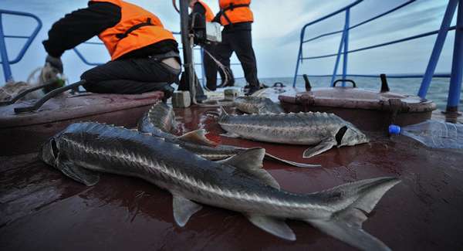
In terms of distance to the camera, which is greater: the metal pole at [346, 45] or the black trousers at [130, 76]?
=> metal pole
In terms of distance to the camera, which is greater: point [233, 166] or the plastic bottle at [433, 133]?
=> plastic bottle at [433, 133]
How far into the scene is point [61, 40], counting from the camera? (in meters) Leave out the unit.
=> 1.390
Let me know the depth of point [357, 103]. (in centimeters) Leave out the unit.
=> 106.8
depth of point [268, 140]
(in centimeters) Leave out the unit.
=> 98.6
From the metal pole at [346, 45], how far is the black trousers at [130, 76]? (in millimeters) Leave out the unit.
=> 1945
